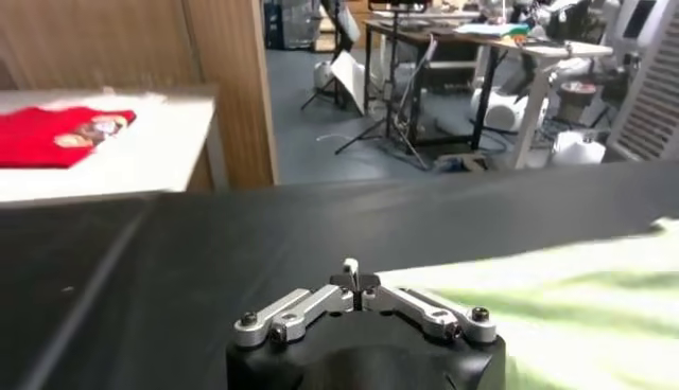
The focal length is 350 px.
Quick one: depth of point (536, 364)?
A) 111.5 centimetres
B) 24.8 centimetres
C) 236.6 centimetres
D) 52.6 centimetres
B
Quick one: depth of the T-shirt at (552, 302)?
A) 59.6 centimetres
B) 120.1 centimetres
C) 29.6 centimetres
C
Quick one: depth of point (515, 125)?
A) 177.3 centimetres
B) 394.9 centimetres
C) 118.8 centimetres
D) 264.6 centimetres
D
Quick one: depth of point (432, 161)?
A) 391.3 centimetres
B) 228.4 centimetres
B
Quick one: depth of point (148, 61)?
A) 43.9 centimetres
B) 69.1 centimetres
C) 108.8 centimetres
C
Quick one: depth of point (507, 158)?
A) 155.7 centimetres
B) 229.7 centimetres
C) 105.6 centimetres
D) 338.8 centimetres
B
